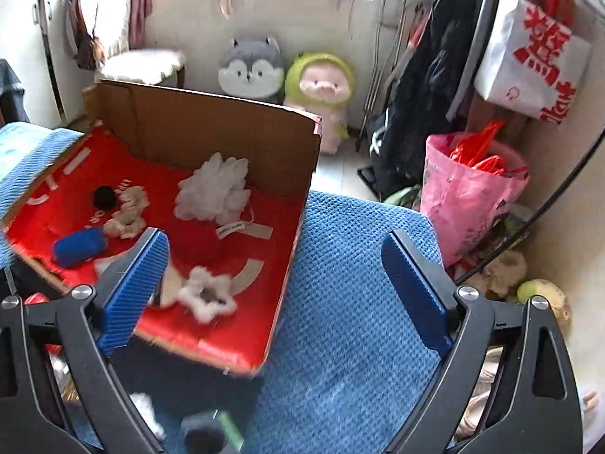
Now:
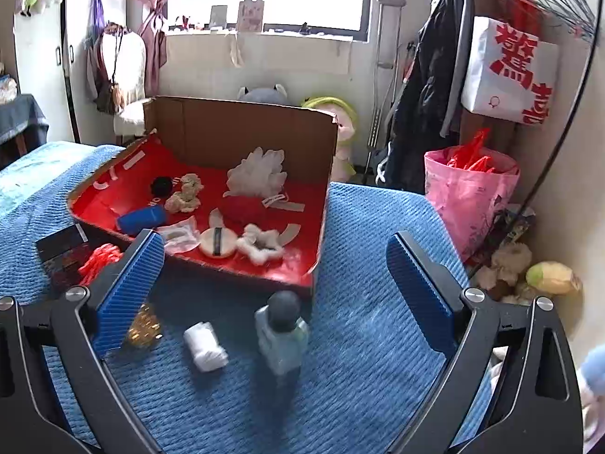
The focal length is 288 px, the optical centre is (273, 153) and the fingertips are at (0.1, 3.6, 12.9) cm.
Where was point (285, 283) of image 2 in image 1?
[224, 367]
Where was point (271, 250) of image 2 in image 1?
[221, 304]
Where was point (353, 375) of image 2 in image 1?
out of view
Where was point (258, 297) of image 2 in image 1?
[201, 367]
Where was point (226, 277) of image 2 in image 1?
[160, 350]
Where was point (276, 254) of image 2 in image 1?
[226, 310]
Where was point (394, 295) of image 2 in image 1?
[365, 368]
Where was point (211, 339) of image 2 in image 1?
[149, 413]
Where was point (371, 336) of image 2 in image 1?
[327, 418]
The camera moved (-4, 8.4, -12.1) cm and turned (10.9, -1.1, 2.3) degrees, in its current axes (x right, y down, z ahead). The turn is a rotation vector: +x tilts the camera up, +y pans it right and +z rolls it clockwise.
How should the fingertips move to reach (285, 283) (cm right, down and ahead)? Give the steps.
In image 1: (224, 367)
Lens distortion: too large to triangulate
Depth ≈ 27.5 cm
Right of the camera ≈ 1.3 cm
Down from the camera ≈ 13.3 cm
Offset = (right, down, depth) - fingertips = (1.3, 13.3, 27.5) - (0.1, 3.6, 12.9) = (1.2, 9.7, 14.6) cm
Between the fingers? no
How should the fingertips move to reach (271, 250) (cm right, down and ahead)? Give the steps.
In image 1: (221, 304)
Lens distortion: too large to triangulate
Depth ≈ 35.3 cm
Right of the camera ≈ -0.2 cm
Down from the camera ≈ 12.4 cm
Offset = (right, down, depth) - fingertips = (-0.2, 12.4, 35.3) - (0.1, 3.6, 12.9) = (-0.3, 8.8, 22.4) cm
Between the fingers? no
